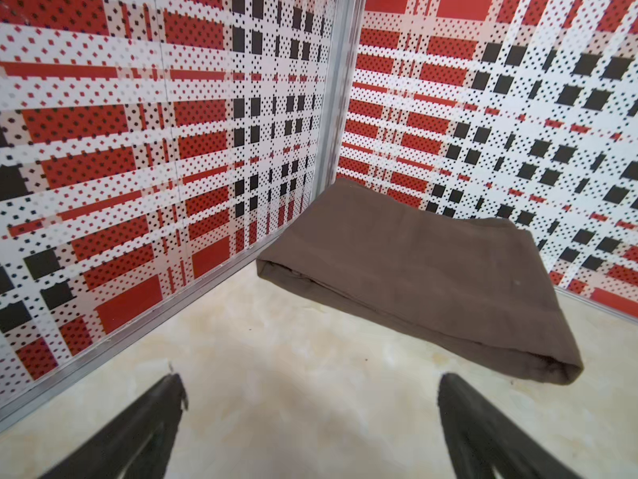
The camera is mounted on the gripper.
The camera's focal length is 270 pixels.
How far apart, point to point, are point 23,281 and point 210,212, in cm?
approximately 18.8 cm

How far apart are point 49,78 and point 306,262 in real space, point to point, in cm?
approximately 26.4 cm

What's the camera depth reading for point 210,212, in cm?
approximately 35.9 cm

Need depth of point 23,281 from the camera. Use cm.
approximately 20.9 cm

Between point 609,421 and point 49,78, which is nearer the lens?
point 49,78

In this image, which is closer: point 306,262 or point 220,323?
point 220,323

